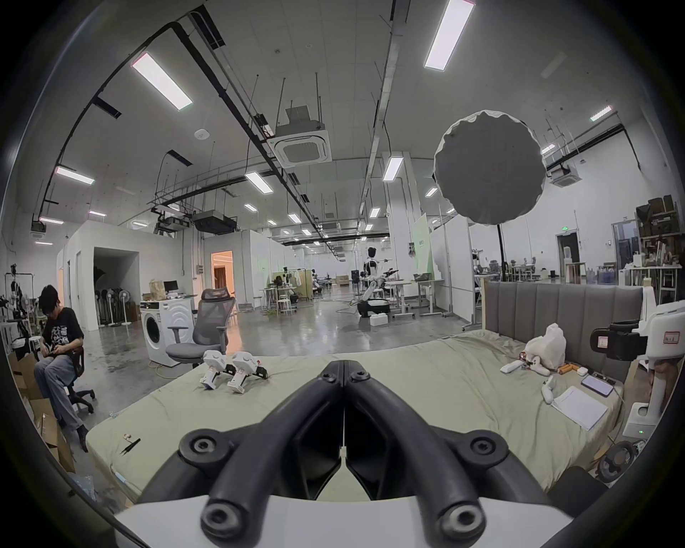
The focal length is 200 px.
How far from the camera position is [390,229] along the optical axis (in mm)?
6273

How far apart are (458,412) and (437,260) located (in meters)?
3.949

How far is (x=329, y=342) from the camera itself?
10.006ft

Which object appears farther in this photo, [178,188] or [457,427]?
[178,188]

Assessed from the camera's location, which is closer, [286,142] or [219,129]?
[286,142]

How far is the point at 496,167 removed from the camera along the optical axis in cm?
95.5

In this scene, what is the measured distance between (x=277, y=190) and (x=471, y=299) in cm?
705.8

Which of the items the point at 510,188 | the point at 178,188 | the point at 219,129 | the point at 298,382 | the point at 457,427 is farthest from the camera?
the point at 178,188

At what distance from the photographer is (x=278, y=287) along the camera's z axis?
6335mm

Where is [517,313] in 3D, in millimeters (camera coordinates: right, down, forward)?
(1019, 228, 882)

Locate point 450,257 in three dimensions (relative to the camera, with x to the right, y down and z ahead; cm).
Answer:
(198.8, -31.8, 342.7)

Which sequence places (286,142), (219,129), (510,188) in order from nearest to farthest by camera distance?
(510,188), (286,142), (219,129)

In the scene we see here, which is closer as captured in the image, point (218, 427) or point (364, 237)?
point (218, 427)

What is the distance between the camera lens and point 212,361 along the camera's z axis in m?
0.833

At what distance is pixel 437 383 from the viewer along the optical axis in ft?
2.368

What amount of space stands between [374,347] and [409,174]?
5874 millimetres

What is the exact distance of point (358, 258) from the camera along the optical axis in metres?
7.570

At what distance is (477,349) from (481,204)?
985 millimetres

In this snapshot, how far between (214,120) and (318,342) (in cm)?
582.8

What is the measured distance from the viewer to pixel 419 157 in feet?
20.176

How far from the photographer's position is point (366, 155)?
20.146ft

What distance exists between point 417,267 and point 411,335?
216.2 centimetres

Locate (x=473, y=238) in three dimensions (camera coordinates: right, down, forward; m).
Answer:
(6.299, -1.757, 8.385)
